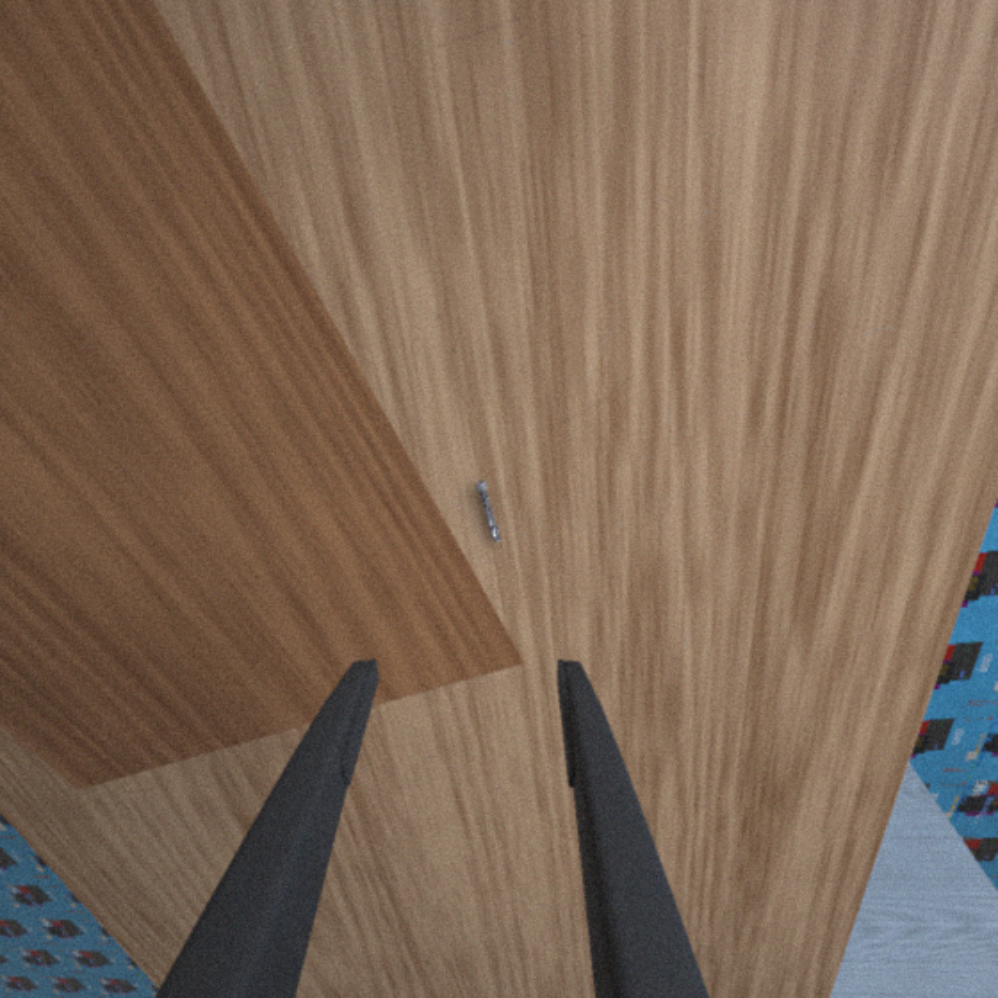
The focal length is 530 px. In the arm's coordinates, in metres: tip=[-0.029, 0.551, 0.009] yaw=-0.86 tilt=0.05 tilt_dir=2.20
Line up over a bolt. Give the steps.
Bolt: at (487, 507)
Going straight down, the gripper lands at: (491, 516)
Offset right in the picture ≈ -0.002 m
Offset up in the picture ≈ 0.004 m
Picture right, in the arm's axes = (cos(yaw), sin(yaw)) = (cos(-0.86), sin(-0.86)) = (0.652, -0.758)
Picture up, in the arm's axes = (-sin(yaw), cos(yaw)) = (0.758, 0.652)
Move = offset right · picture right + offset up · picture up = -0.002 · (0.652, -0.758) + 0.004 · (0.758, 0.652) = (0.002, 0.004) m
Target = tip + move = (-0.029, 0.551) + (0.002, 0.004) = (-0.027, 0.555) m
Distance to move = √(0.002² + 0.004²) = 0.004 m
Already lined up (within 0.02 m)? 0.004 < 0.02, so yes
